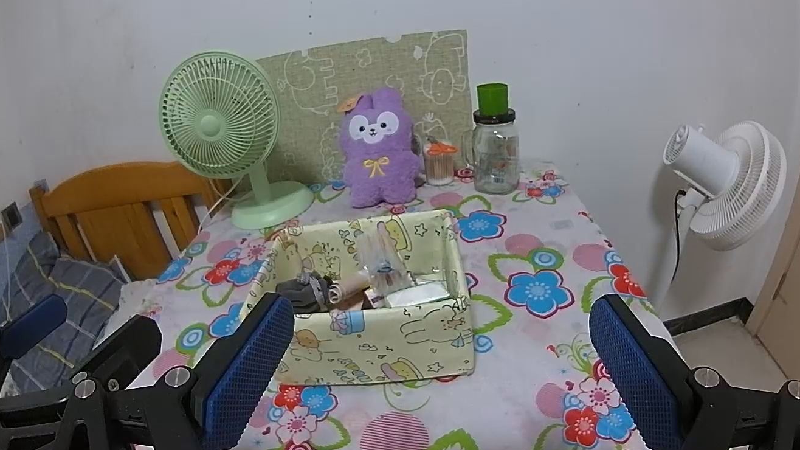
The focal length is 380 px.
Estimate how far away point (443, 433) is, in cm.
26.3
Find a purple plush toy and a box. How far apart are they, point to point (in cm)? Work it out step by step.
Purple plush toy: pixel (377, 128), depth ≈ 64.9 cm
Box: pixel (428, 339), depth ≈ 28.6 cm
Offset in the image plane ≈ 25.2 cm
Depth offset = 64.9 - 28.6 = 36.3 cm
Straight-line distance = √(offset in the image plane² + depth offset²) = √(25.2² + 36.3²) = 44.2 cm
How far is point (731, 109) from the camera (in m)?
0.730
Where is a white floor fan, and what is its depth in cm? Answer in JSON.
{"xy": [735, 172], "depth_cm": 57.9}
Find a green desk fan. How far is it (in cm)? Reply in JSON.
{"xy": [219, 106], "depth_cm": 48.2}
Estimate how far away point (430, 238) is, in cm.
41.4
